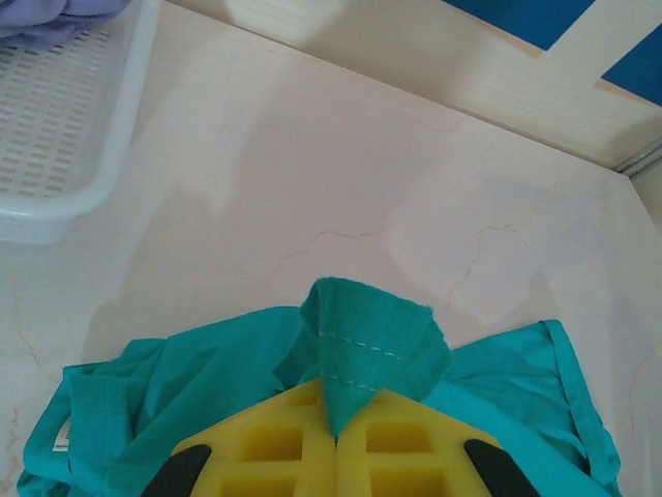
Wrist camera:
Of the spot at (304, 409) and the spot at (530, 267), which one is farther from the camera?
The spot at (530, 267).
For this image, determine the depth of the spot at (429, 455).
Approx. 6.1 cm.
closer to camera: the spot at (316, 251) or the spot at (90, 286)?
The spot at (90, 286).
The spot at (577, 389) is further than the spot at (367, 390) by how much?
Approx. 35.1 cm.
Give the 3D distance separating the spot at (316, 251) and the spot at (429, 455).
Approx. 33.8 cm.
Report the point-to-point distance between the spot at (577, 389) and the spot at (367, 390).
Approx. 44.9 cm.
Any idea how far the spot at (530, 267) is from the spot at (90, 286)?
Approx. 49.5 cm.
